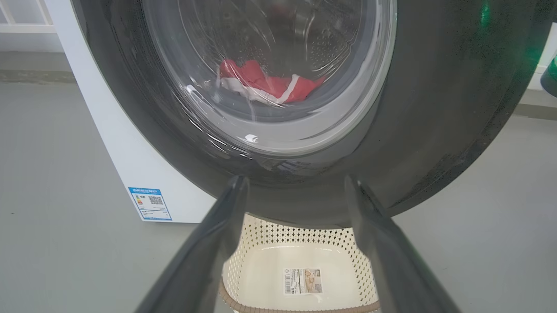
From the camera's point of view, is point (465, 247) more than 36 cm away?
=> Yes
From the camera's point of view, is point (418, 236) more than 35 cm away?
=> Yes
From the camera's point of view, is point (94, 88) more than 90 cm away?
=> No
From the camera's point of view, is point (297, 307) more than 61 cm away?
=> No
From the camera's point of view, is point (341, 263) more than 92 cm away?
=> No
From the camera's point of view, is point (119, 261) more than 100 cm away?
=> No
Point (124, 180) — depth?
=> 53 cm
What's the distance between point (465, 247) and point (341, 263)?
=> 32 cm
